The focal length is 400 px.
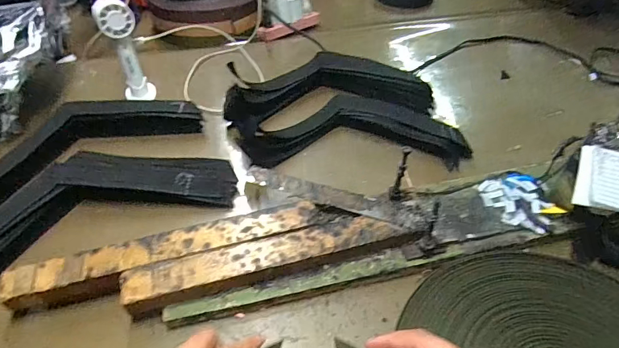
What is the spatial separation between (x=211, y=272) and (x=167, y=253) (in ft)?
0.18

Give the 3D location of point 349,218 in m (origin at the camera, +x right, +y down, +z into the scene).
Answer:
(0.045, 0.050, 0.450)

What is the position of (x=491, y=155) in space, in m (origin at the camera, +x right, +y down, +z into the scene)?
(0.266, -0.027, 0.583)

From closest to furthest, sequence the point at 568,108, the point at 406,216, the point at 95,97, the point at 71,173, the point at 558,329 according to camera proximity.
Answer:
the point at 558,329, the point at 406,216, the point at 71,173, the point at 568,108, the point at 95,97

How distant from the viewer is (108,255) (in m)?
0.41

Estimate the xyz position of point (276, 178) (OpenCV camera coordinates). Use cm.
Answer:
(-4.0, 0.6, 48.3)

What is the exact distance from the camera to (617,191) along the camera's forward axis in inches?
15.70

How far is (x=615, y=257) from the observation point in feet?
1.47

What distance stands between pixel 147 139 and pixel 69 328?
27.9 cm

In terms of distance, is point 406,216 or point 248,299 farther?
point 406,216

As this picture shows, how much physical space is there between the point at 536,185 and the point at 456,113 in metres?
0.20

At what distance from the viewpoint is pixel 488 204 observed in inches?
19.24

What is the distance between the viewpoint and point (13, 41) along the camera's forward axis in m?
0.55

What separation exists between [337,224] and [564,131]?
0.42 meters

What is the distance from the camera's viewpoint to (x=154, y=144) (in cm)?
58.9

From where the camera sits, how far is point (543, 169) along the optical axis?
20.84 inches

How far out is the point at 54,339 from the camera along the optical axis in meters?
0.40

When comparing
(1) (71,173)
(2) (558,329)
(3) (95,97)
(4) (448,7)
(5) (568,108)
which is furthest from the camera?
(4) (448,7)

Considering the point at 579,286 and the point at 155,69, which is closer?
the point at 579,286

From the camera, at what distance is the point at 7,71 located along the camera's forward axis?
1.776ft

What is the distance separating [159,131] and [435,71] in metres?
0.49

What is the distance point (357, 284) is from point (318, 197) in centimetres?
10.6

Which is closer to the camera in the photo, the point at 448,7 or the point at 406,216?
the point at 406,216
